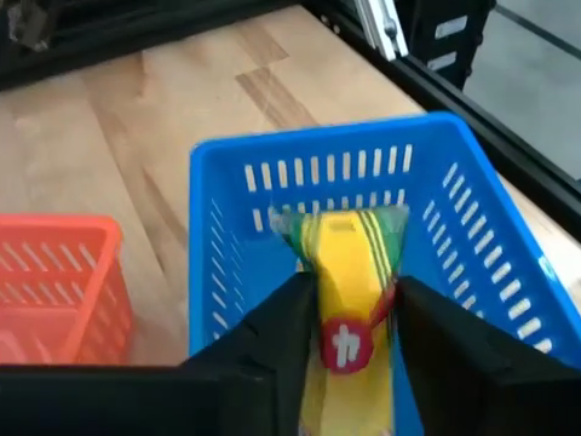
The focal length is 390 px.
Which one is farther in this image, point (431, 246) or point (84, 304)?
point (431, 246)

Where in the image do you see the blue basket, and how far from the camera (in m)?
(493, 291), 0.138 m

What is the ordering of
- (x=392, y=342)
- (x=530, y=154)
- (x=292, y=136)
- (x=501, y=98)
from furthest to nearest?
(x=501, y=98) → (x=530, y=154) → (x=292, y=136) → (x=392, y=342)

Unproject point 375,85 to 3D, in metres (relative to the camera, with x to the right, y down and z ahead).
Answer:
(0.061, -0.094, 0.276)

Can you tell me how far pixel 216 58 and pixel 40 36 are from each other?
115 mm

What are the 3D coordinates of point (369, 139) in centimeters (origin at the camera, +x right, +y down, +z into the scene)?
(3.4, -3.3, 16.3)

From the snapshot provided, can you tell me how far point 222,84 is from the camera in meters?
0.28

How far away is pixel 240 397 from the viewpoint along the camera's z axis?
41 millimetres

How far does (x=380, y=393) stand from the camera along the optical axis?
0.09m

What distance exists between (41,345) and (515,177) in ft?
0.83

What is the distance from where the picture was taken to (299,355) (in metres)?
0.08

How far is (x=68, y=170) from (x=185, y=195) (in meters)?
0.07

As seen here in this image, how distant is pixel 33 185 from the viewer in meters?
0.23

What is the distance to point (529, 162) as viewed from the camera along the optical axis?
21.8 centimetres

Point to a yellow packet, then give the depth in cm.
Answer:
(346, 262), 9.3 cm

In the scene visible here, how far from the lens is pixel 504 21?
1702 millimetres

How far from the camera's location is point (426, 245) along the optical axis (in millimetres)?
183

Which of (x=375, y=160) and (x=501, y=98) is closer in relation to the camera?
(x=375, y=160)

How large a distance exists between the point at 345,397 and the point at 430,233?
108mm
